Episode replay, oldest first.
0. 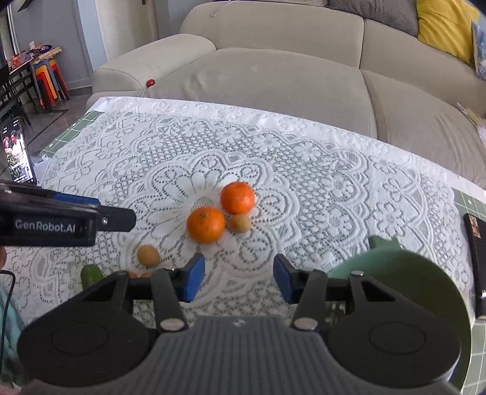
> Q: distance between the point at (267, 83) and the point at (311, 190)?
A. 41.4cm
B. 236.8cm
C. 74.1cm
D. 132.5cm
A
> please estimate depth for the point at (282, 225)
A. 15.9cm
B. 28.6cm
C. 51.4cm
B
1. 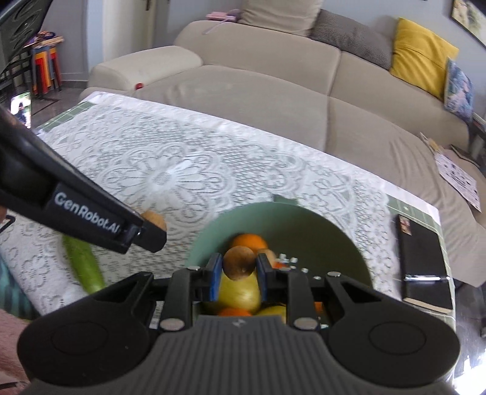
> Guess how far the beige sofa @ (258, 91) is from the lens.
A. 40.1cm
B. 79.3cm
B
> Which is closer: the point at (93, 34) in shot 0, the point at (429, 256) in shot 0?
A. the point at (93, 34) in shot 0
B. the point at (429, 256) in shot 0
B
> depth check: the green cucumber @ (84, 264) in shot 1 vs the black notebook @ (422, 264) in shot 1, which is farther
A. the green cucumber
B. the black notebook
B
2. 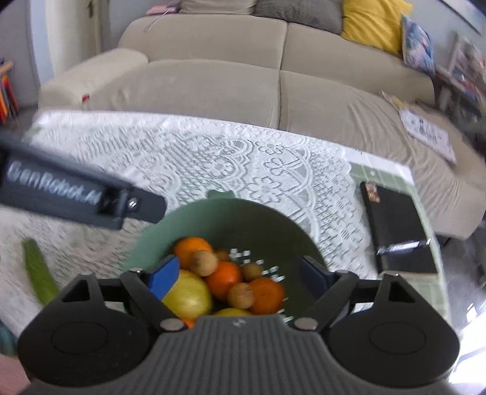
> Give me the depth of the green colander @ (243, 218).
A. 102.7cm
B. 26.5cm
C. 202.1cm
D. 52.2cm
B
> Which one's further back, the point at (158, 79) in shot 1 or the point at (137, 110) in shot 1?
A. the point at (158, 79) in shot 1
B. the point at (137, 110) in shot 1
A
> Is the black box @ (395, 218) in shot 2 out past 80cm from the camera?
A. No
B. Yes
A
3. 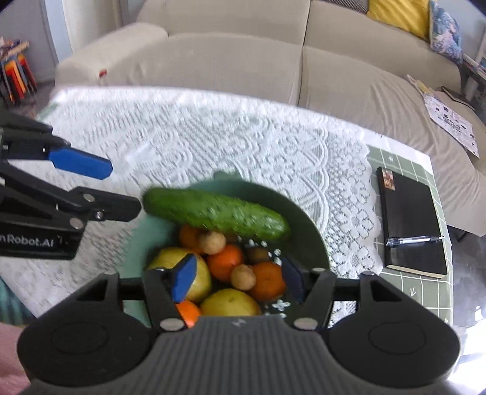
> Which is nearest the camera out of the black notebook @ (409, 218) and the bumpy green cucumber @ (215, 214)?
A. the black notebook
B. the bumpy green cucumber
B
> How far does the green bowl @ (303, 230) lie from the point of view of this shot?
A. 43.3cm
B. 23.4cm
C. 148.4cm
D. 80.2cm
B
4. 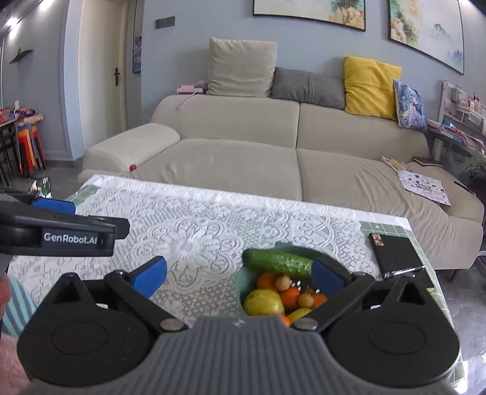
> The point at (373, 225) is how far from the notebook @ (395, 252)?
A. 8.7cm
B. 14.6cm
B
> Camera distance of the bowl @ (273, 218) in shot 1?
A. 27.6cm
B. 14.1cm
A
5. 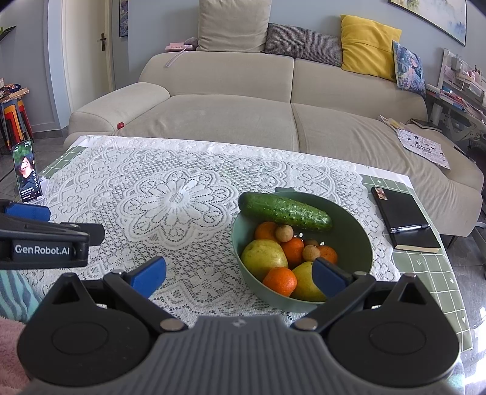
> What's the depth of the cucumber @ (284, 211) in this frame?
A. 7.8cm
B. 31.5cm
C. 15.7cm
B
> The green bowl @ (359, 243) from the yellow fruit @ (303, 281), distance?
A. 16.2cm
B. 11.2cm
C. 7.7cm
B
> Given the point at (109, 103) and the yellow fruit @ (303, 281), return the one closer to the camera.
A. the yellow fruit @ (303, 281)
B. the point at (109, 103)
A
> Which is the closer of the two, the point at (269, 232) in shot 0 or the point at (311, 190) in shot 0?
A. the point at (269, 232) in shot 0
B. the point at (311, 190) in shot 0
A
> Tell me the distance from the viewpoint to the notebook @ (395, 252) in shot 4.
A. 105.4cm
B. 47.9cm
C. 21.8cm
B
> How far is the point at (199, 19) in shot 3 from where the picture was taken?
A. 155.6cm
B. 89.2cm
B
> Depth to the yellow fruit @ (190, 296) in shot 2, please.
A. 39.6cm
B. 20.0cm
B
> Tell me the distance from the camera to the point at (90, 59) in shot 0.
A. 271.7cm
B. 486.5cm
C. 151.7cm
C
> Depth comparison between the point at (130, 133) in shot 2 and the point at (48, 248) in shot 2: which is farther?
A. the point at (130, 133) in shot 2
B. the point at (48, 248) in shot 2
A
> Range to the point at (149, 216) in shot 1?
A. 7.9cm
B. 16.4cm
B
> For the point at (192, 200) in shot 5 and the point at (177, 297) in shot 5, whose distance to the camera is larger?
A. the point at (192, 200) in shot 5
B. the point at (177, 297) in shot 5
A
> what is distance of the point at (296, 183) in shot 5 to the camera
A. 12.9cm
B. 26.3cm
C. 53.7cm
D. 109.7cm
C
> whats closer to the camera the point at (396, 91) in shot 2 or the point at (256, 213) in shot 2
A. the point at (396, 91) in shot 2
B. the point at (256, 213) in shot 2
B
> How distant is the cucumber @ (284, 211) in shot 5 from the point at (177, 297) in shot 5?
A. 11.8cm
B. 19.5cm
B
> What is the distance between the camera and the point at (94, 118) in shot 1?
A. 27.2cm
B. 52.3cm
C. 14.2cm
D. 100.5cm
B
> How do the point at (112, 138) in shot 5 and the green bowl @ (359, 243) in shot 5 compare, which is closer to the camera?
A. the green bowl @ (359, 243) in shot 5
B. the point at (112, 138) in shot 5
A
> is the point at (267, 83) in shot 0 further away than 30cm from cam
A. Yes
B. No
A
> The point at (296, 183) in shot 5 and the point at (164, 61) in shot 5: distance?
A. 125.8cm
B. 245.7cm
A
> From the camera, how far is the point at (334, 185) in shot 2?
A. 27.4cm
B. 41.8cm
B
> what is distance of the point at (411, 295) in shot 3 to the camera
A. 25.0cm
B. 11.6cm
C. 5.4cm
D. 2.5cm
A
